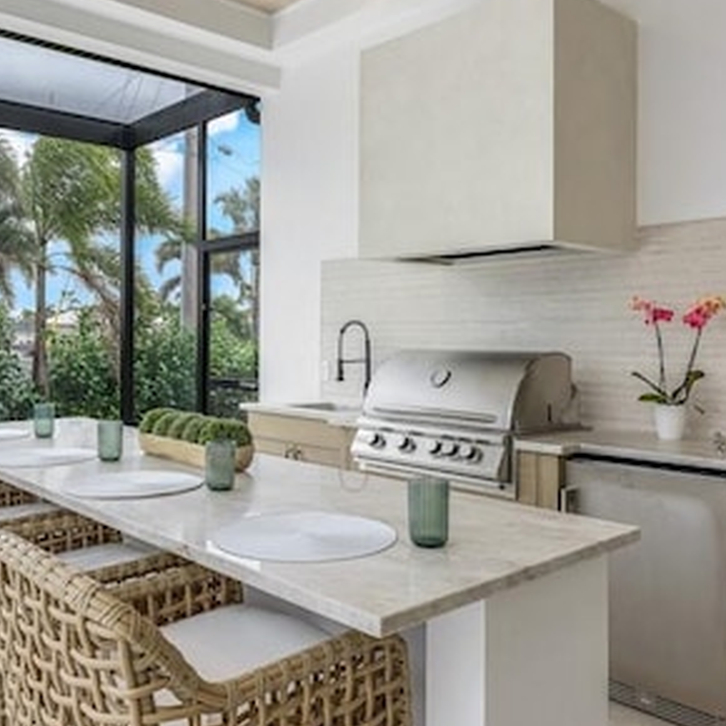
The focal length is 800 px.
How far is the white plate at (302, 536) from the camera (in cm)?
146.4
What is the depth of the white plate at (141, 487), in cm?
191.0
